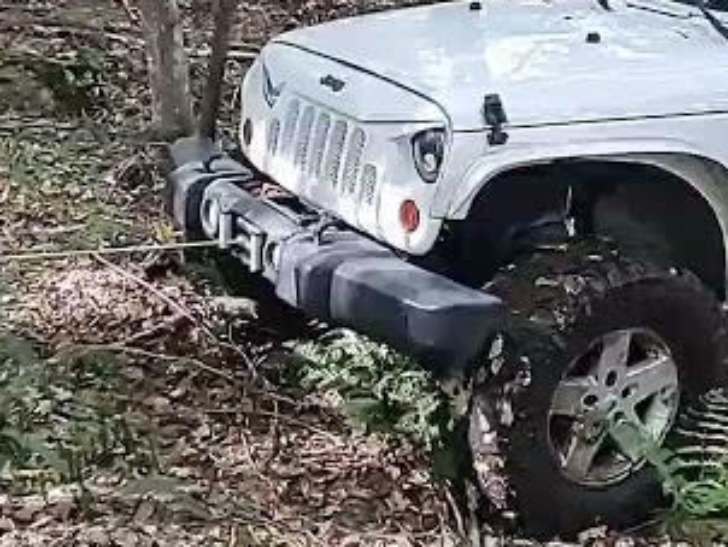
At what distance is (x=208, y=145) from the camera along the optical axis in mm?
5364

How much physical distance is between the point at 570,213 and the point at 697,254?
1.60ft

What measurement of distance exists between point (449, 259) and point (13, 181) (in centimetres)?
308

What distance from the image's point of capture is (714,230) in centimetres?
465

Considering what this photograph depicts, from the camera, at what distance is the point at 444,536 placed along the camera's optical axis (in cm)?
428

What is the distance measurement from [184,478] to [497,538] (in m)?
1.04

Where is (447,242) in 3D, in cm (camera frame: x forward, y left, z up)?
(449, -27, 10)

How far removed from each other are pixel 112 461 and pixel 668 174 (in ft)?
6.69

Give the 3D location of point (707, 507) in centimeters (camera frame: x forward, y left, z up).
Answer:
(428, -105, -71)

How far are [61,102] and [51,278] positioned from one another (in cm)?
246

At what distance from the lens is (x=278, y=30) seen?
10041mm

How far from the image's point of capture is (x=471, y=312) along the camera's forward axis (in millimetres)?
3867

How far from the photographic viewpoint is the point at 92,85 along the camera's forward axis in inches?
324

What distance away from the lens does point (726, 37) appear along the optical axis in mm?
4706

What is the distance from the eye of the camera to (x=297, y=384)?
17.0 ft

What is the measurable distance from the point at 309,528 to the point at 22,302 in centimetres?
189

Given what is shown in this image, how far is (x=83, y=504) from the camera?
4.35 metres

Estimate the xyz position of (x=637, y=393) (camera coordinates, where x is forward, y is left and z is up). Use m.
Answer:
(4.41, -0.86, -0.38)

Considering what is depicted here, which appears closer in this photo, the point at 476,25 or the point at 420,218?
the point at 420,218

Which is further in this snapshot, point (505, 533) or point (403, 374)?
point (403, 374)

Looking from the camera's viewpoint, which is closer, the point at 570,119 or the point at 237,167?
the point at 570,119
